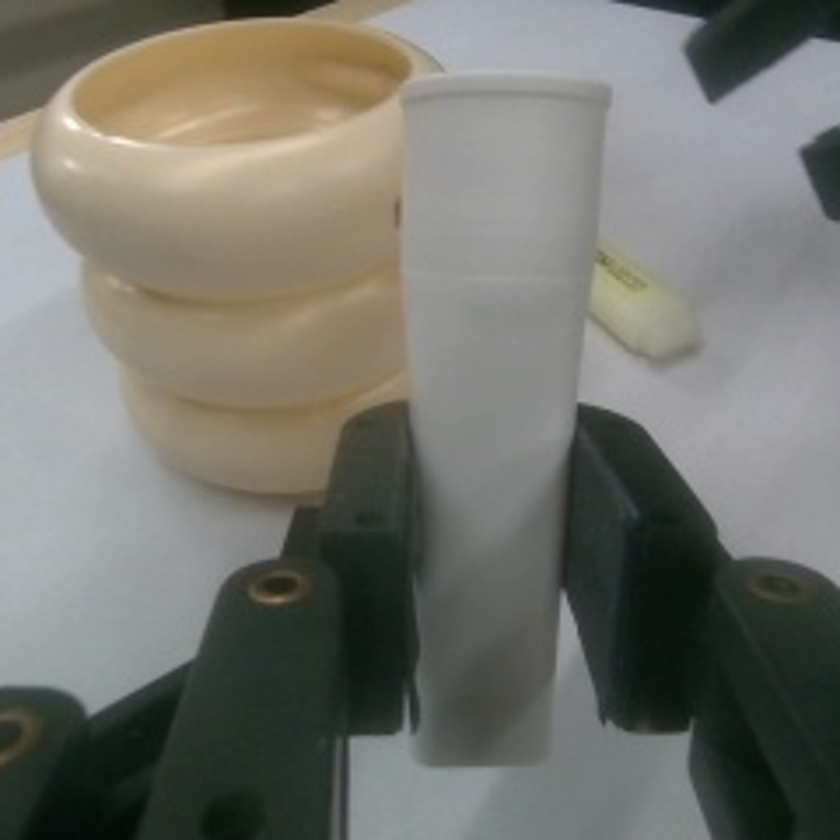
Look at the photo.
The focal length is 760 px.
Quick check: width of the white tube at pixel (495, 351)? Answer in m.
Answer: Looks like 0.019 metres.
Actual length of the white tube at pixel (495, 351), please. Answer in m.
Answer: 0.081 metres, roughly.
